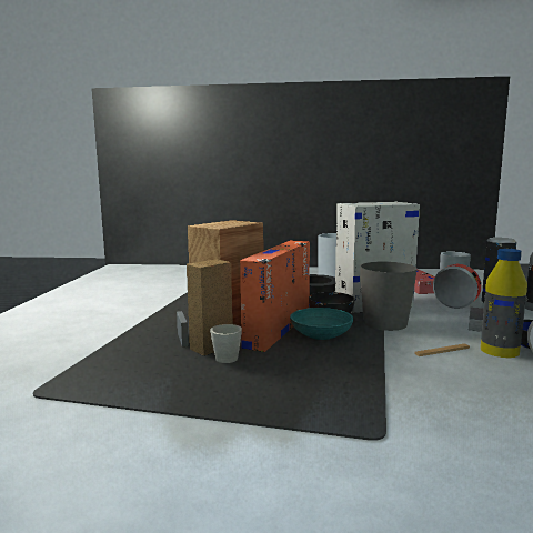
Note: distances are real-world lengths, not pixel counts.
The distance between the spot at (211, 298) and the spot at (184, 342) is 9 cm.
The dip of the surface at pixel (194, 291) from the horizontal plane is 90 degrees.
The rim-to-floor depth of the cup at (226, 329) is 4 cm.
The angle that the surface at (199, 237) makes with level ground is 90 degrees.
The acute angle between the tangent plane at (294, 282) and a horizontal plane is 90 degrees.
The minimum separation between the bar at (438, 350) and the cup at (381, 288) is 9 cm.
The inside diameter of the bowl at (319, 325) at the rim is 10 cm.
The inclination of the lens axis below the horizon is 12 degrees.
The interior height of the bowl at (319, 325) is 3 cm.
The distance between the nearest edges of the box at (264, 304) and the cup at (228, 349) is 2 cm.
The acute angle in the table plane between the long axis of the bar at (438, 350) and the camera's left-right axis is 20 degrees.
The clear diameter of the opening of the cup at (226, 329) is 4 cm.
